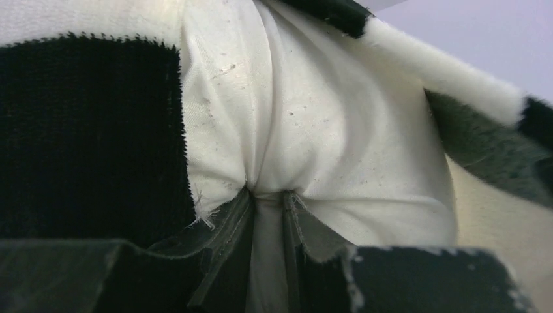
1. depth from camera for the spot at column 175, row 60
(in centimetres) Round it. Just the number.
9
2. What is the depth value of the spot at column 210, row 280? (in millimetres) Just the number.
65
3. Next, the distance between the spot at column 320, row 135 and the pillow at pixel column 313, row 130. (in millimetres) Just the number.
4
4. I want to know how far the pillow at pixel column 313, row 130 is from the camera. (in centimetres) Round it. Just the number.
13
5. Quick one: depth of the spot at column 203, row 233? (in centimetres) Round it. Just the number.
8
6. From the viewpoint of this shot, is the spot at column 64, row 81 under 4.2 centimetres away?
no
